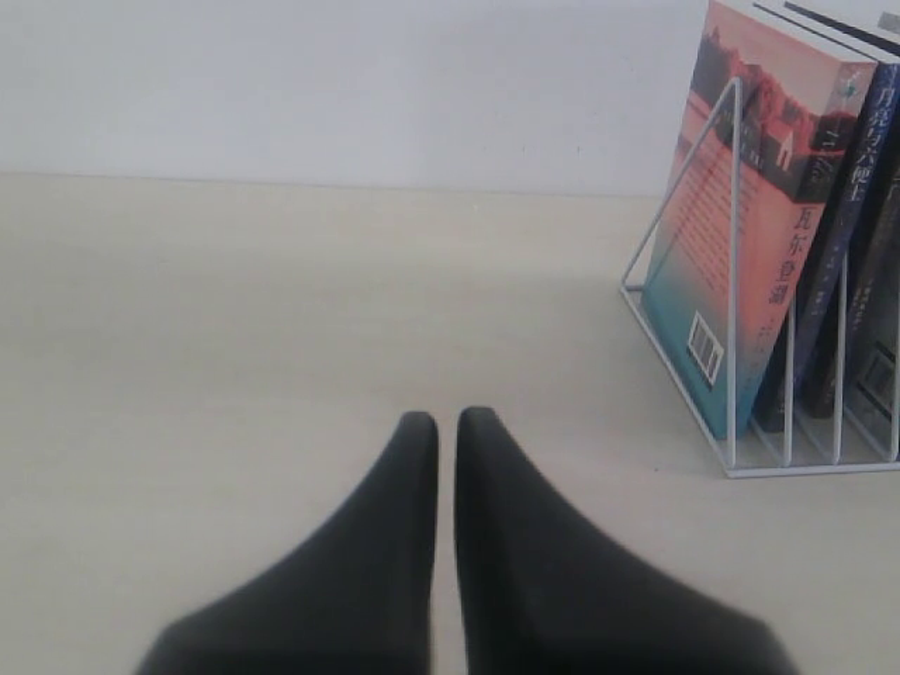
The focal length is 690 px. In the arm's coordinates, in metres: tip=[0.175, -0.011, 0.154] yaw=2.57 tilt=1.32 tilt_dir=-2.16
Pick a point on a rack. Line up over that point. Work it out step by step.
Rack: at (731, 281)
Spot straight below the gripper: below the image
Gap right in the image ≈ 0.162 m
Gap up in the image ≈ 0.245 m
Image right, in the arm's axes = (cos(yaw), sin(yaw)) = (cos(2.57), sin(2.57)) = (-0.841, 0.541)
Image up, in the arm's axes = (-sin(yaw), cos(yaw)) = (-0.541, -0.841)
Move = gap right * image right + gap up * image up = 0.162 * (-0.841, 0.541) + 0.245 * (-0.541, -0.841) = (-0.269, -0.118) m
Target = tip + move = (0.175, -0.011) + (-0.269, -0.118) = (-0.094, -0.129) m
Distance to move = sqrt((-0.269)^2 + (-0.118)^2) = 0.294 m
Lined up before the move (within 0.02 m)? 0.294 >= 0.02, so no
